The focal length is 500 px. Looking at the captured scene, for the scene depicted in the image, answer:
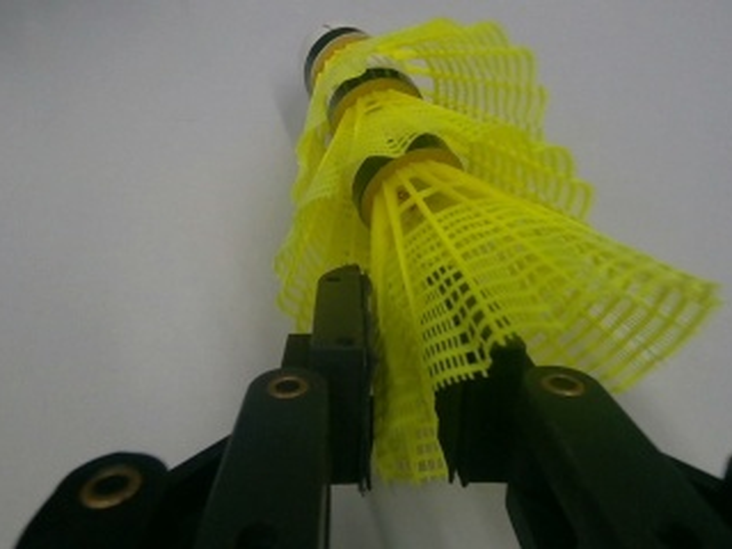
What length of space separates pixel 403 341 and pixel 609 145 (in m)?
0.130

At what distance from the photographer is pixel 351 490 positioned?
4.18 inches

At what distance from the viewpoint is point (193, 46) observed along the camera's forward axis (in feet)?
0.589

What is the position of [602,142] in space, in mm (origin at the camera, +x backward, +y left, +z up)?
(-169, -79, 44)

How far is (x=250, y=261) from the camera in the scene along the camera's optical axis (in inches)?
5.30

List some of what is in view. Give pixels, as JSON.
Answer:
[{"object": "rearmost shuttlecock", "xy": [463, 229]}]

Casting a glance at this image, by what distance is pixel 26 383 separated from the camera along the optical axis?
0.370 ft

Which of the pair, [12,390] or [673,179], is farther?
[673,179]

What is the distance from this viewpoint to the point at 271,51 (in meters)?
0.182

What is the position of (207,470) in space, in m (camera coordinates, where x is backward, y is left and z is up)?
(-0.062, 0.020, -0.025)

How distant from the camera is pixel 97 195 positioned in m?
0.142

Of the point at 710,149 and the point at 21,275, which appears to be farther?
the point at 710,149

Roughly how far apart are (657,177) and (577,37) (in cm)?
7.4

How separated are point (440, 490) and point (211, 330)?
2.59 inches

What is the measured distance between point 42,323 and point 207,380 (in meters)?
0.045

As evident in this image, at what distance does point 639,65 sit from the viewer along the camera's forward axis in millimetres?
193

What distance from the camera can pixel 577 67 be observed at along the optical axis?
190mm

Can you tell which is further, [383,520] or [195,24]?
[195,24]
